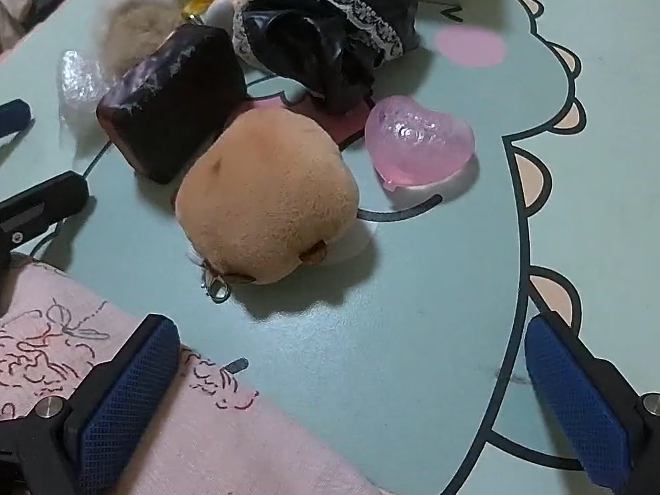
Q: To pick up the tan plush toy at (260,207), how wide is it across?
A: I'd say 5.1 cm.
Q: Work out how far the fluffy toy at (138,17) is from the camera's viewpoint.
A: Somewhere near 17.0 cm.
Q: Calculate the distance from the fluffy toy at (138,17) to the tan plush toy at (260,207).
A: They're about 13.7 cm apart.
Q: Estimate the distance from the camera to the tan plush toy at (260,207).
A: About 10.8 cm from the camera.
